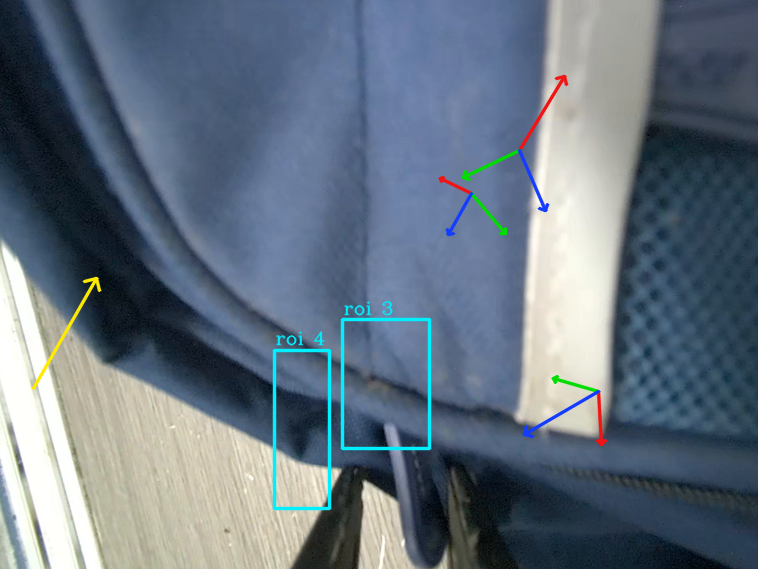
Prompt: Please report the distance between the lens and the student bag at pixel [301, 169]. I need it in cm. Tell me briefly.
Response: Close to 5.2 centimeters.

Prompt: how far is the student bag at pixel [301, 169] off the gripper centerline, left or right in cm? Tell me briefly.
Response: Something like 1.4 centimeters to the left.

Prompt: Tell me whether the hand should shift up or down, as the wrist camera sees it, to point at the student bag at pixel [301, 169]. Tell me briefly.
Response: That's a move up.

